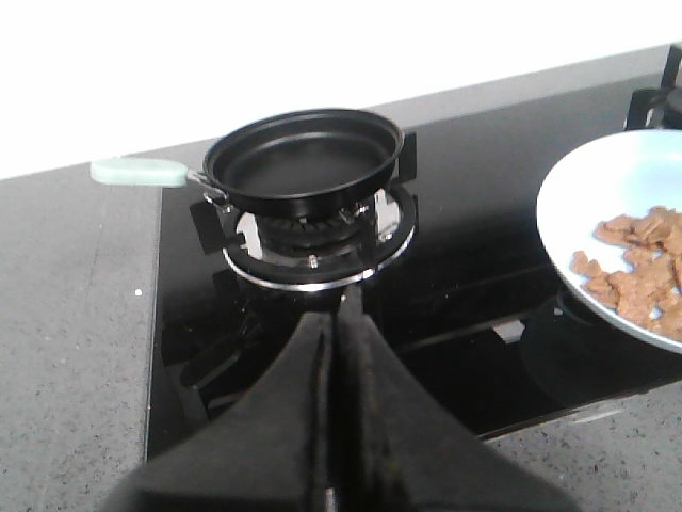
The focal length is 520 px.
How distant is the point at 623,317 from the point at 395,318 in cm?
14.6

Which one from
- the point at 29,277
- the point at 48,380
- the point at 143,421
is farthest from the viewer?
the point at 29,277

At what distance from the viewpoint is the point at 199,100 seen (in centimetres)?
66.5

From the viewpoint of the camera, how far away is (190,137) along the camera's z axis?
68.8 centimetres

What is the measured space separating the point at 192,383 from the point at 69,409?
0.082 m

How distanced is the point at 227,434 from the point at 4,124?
691mm

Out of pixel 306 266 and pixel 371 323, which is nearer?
pixel 371 323

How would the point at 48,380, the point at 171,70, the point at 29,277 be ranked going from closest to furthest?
the point at 48,380, the point at 29,277, the point at 171,70

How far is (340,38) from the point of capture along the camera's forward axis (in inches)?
26.23

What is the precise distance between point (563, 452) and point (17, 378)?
1.201ft

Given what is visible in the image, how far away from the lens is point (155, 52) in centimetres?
62.1

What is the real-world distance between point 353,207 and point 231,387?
0.153 meters

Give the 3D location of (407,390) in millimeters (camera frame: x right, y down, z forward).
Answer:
(11, 25, 84)

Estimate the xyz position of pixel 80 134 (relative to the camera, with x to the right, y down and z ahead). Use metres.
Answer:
(-0.324, -0.120, 0.652)

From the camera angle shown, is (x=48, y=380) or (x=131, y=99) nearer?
(x=48, y=380)

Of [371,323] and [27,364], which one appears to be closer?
[371,323]

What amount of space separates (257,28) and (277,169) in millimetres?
254

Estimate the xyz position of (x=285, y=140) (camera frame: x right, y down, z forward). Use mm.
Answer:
(-54, -88, 497)

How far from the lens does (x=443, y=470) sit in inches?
2.40

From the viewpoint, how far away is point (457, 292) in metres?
0.397

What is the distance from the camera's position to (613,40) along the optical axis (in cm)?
76.9

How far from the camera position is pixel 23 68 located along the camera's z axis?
59.6cm

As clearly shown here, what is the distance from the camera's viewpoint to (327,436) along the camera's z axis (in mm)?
85
